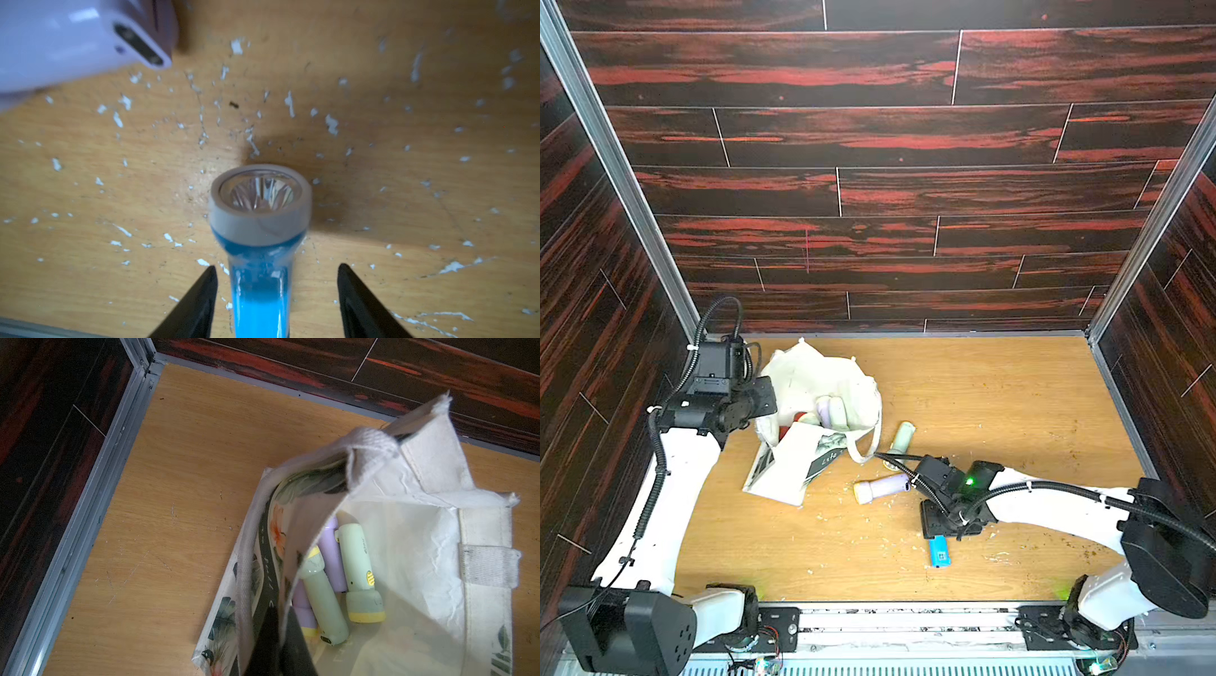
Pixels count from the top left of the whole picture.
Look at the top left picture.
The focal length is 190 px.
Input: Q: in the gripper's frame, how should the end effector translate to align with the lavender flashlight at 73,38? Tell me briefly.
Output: 8.1cm to the left and 9.7cm up in the tool frame.
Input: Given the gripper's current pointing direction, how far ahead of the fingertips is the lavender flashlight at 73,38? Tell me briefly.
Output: Around 2.3cm forward.
